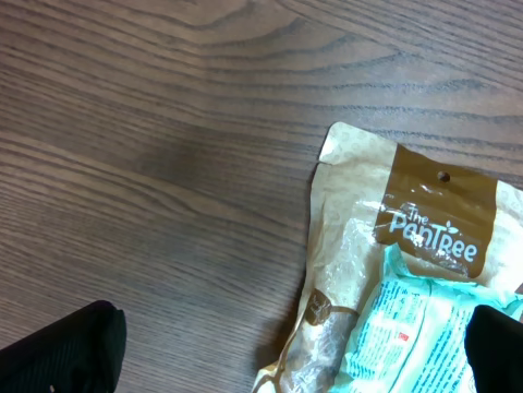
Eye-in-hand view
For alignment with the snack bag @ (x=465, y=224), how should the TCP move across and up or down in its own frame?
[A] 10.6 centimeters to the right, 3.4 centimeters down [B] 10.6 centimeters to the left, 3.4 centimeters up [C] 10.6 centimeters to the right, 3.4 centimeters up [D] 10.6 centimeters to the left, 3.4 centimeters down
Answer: [A] 10.6 centimeters to the right, 3.4 centimeters down
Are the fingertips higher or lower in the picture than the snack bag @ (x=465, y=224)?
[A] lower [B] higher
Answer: [A] lower
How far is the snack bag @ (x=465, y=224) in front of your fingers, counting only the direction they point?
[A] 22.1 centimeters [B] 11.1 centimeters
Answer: [B] 11.1 centimeters
